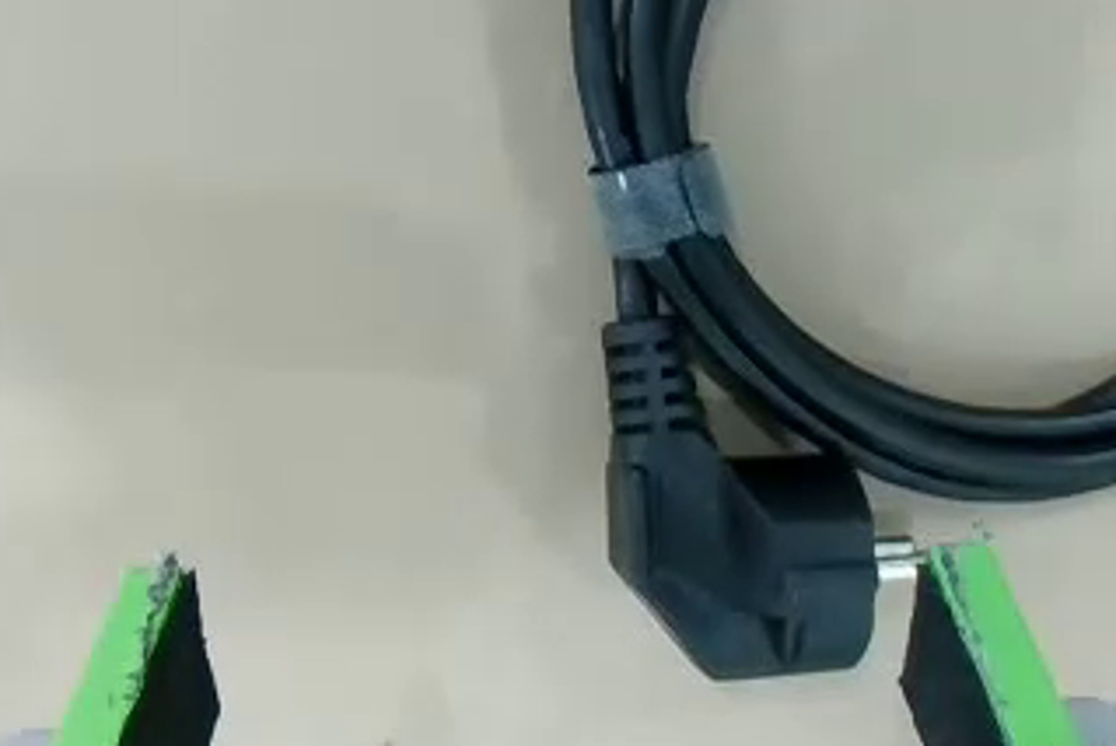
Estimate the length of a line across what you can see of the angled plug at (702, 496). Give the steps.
True span: about 4.0 cm
Endpoints: (606, 499), (862, 493)
Span in pixels = sqrt((862 - 606)^2 + (499 - 493)^2) = 256 px
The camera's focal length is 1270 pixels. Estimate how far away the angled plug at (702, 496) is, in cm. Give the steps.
Depth = focal length * true span / span in pixels = 1270 * 4.0 / 256 = 19.8 cm
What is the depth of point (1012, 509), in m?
0.220
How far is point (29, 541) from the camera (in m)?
0.219
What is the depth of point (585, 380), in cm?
21.4
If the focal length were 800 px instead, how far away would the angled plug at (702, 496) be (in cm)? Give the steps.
Depth = focal length * true span / span in pixels = 800 * 4.0 / 256 = 12.5 cm
